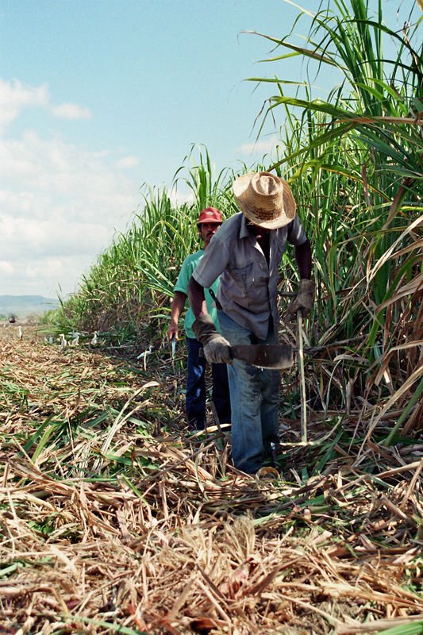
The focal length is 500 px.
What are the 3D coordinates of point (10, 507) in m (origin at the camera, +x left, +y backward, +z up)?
(0.75, -1.86, -0.71)

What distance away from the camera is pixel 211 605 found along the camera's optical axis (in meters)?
1.30

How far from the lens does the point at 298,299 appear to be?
268cm

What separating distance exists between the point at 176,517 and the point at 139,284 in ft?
14.1

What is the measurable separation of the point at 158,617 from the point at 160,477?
36.5 inches

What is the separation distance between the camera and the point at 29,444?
2.53 meters

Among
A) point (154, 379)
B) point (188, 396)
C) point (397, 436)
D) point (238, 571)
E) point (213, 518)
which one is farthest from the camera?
point (154, 379)

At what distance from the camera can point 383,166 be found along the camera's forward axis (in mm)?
2268

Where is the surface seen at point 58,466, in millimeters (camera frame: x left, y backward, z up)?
(730, -2395, -709)

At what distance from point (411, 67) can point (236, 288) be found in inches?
48.1

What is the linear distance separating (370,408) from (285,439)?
1.83 feet

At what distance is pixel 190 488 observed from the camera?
2.17 meters

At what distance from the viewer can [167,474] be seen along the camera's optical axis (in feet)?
7.23

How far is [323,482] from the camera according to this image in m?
2.11

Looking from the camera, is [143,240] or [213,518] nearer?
[213,518]

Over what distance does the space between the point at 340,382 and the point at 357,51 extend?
5.61 feet

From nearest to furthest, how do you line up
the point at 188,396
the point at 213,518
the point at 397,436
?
the point at 213,518, the point at 397,436, the point at 188,396

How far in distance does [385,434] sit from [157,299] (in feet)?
11.2

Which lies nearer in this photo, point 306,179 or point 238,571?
point 238,571

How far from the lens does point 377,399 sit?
106 inches

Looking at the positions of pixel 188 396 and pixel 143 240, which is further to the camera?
pixel 143 240

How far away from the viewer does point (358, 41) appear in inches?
89.6

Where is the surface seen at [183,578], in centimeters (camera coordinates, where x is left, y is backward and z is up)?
(8, -144, -75)
